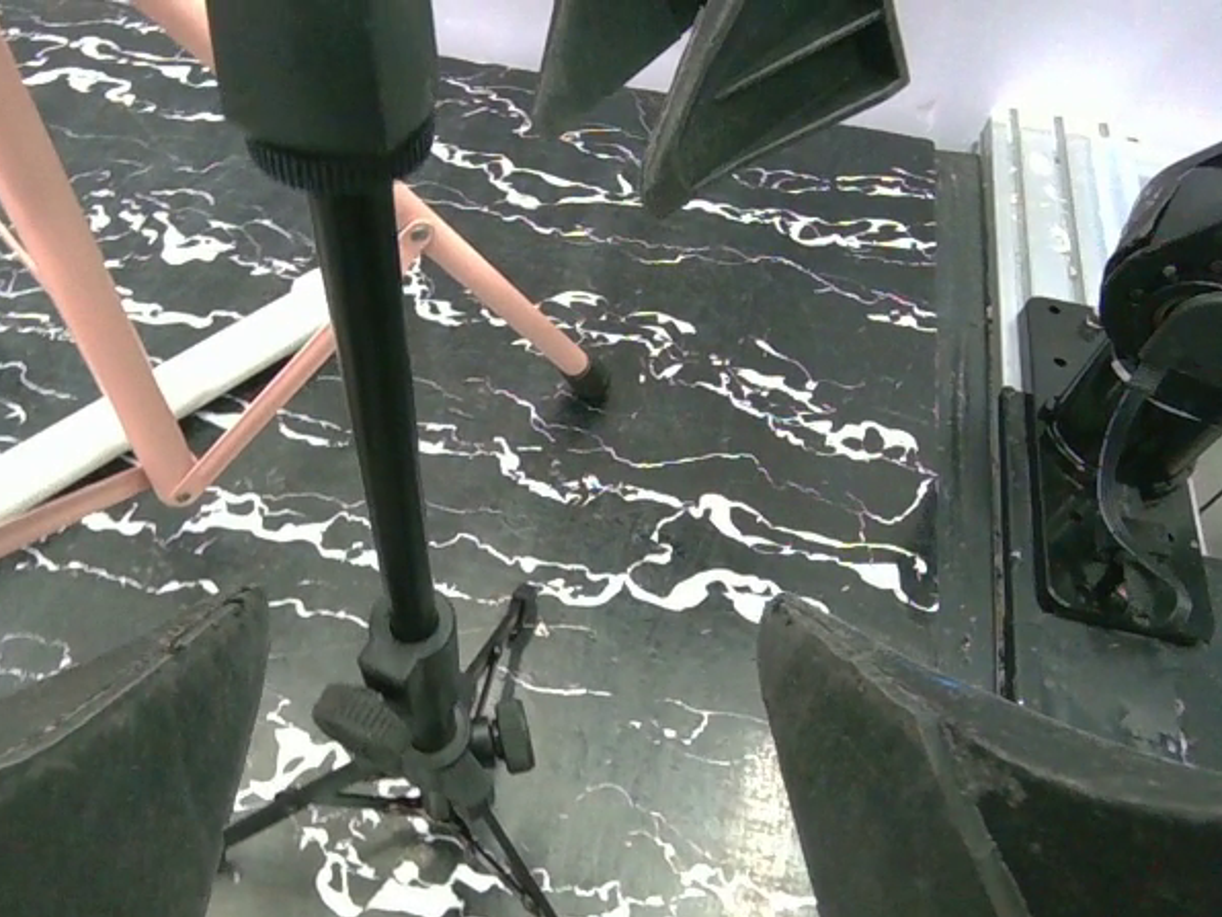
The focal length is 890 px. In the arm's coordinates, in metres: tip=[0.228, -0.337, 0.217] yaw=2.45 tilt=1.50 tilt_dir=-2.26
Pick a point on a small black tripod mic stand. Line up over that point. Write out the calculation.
Small black tripod mic stand: pixel (324, 62)
Where the gripper would land: (496, 886)
Error right in the picture ≈ -0.020 m
Error up in the picture ≈ 0.013 m
Picture right, in the arm's axes = (cos(yaw), sin(yaw)) = (cos(2.45), sin(2.45)) = (-0.770, 0.638)
Picture up, in the arm's axes = (-sin(yaw), cos(yaw)) = (-0.638, -0.770)
Move = error right × picture right + error up × picture up = -0.020 × (-0.770, 0.638) + 0.013 × (-0.638, -0.770) = (0.007, -0.023) m
Goal = tip + move = (0.228, -0.337) + (0.007, -0.023) = (0.235, -0.360) m
Length of the move = √(0.007² + (-0.023)²) = 0.024 m
Lined up already (within 0.02 m)? 0.024 ≥ 0.02, so no
